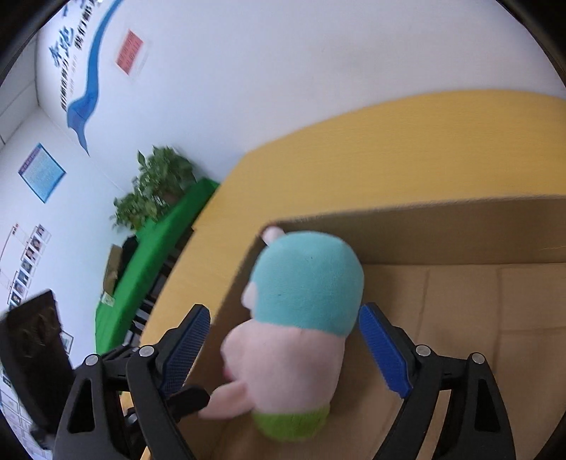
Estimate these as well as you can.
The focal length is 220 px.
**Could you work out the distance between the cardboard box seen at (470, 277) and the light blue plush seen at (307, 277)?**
Around 14.7 centimetres

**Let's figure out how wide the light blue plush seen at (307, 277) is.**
Around 8.3 centimetres

